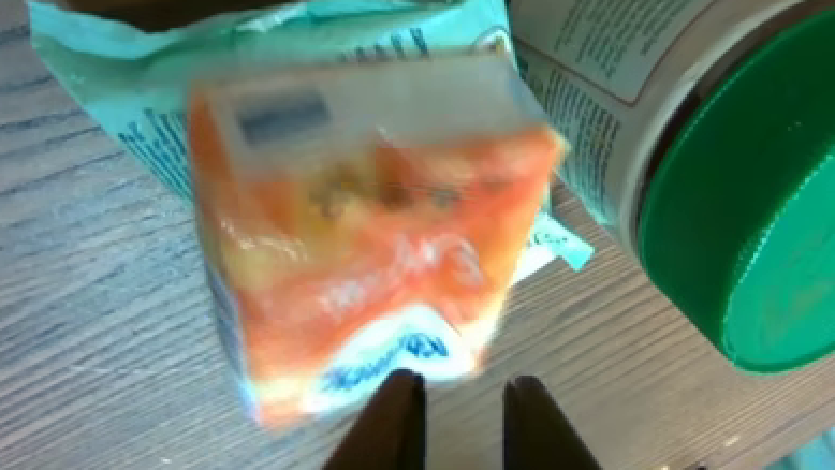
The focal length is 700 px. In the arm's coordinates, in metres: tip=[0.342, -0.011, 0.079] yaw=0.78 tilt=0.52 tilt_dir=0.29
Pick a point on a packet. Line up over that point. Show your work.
Packet: pixel (372, 196)
Where the gripper would land: (403, 285)
Offset right in the image ≈ -0.002 m
Offset up in the image ≈ 0.016 m
Image right, in the arm's axes = (cos(yaw), sin(yaw)) = (cos(0.78), sin(0.78)) = (0.711, 0.703)
Image up, in the arm's axes = (-sin(yaw), cos(yaw)) = (-0.703, 0.711)
Move = offset right × image right + offset up × image up = -0.002 × (0.711, 0.703) + 0.016 × (-0.703, 0.711) = (-0.013, 0.010) m
Target = tip + move = (0.342, -0.011) + (-0.013, 0.010) = (0.329, -0.001) m
Length of the move = √((-0.013)² + 0.010²) = 0.016 m
Lined up already (within 0.02 m)? 0.016 < 0.02, so yes
